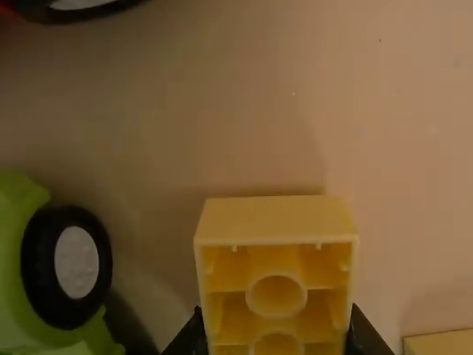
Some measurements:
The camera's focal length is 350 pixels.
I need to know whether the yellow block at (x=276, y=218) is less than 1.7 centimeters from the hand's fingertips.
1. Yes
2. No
2. No
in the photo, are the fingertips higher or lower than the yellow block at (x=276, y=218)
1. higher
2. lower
2. lower
